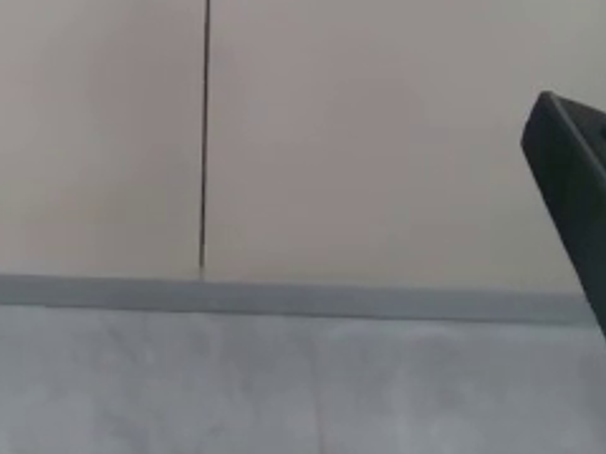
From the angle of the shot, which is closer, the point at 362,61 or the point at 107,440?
the point at 362,61

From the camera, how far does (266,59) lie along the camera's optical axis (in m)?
0.689

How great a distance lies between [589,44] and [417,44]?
139mm

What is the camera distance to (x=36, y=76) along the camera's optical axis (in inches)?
26.67

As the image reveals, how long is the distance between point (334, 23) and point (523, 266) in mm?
376

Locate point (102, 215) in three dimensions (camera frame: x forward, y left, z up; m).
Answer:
(0.809, 0.202, 0.011)

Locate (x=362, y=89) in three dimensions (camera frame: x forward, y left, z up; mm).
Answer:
(720, -49, 119)

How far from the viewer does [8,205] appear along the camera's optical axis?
0.785m

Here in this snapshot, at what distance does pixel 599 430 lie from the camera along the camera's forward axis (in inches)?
37.62

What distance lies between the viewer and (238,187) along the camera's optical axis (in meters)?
0.796

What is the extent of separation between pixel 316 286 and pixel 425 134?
231 mm

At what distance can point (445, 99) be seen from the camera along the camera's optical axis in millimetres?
737

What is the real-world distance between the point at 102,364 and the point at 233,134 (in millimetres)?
345

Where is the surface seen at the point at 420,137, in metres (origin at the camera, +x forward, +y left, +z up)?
(0.767, -0.103, 0.082)

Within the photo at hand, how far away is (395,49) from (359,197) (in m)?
0.176

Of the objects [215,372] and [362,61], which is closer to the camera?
[362,61]

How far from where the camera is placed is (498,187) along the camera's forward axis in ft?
2.693

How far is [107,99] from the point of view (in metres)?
0.703

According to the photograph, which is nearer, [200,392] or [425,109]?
[425,109]

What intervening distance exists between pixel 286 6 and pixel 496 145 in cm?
24.6

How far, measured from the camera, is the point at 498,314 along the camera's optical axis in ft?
3.363
